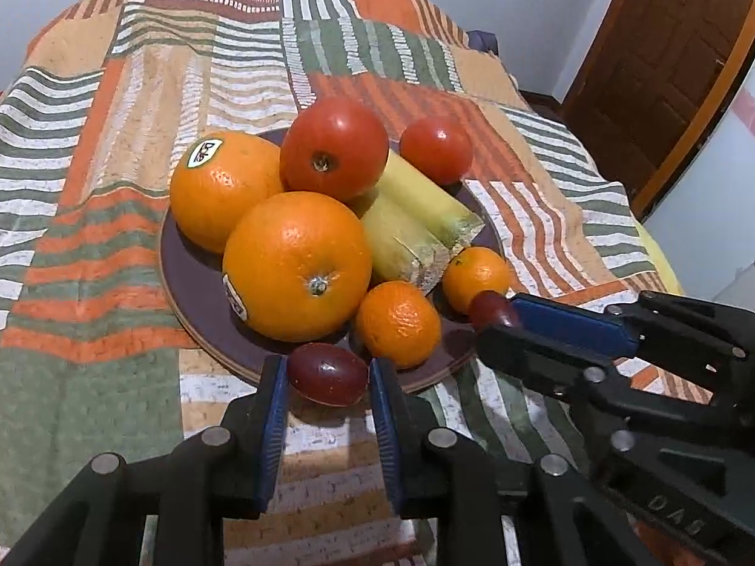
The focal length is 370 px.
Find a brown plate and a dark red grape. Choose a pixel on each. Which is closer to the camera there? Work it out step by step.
Brown plate: pixel (186, 300), depth ≈ 16.2 cm
Dark red grape: pixel (328, 374), depth ≈ 11.3 cm
Comparison: 11.3 < 16.2
Answer: dark red grape
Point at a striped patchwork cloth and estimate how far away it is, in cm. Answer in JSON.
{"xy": [46, 246], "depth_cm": 18.0}
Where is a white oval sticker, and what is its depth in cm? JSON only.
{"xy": [205, 152], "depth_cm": 16.0}
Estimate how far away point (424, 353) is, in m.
0.15
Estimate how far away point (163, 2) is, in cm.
32.1
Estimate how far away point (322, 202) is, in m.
0.15
